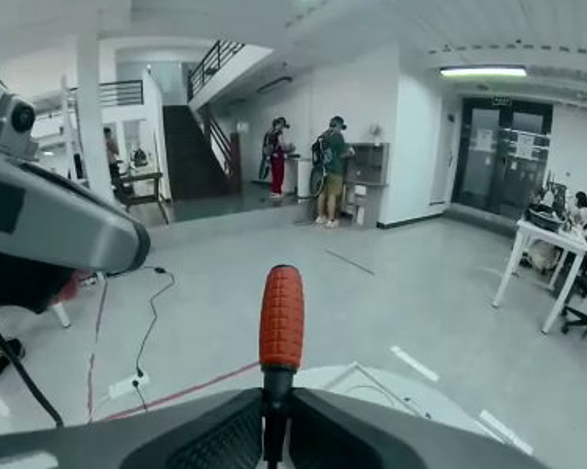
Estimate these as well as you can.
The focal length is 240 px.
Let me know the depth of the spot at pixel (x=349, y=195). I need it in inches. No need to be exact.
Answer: 140
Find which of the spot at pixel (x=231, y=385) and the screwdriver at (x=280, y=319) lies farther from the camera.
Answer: spot at pixel (x=231, y=385)
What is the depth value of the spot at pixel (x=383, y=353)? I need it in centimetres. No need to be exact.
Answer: 127
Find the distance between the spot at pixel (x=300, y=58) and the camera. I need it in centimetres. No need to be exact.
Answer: 354
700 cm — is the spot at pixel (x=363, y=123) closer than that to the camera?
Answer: Yes.
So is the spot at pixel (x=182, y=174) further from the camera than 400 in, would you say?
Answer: No.
